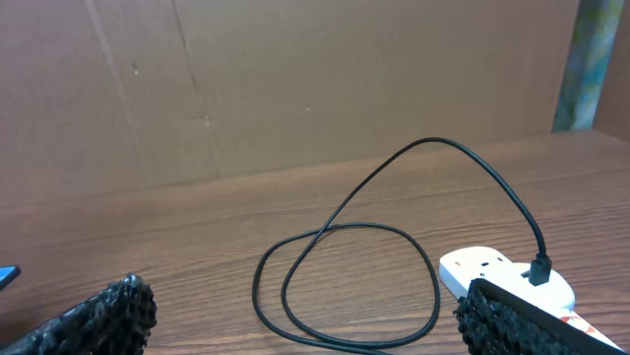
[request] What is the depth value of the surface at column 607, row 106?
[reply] 581 mm.
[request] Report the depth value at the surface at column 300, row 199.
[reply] 518 mm.
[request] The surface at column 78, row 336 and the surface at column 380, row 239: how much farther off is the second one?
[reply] 334 mm.
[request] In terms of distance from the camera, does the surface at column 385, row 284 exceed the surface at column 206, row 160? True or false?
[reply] False.
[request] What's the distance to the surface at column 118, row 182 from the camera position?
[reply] 646 mm.
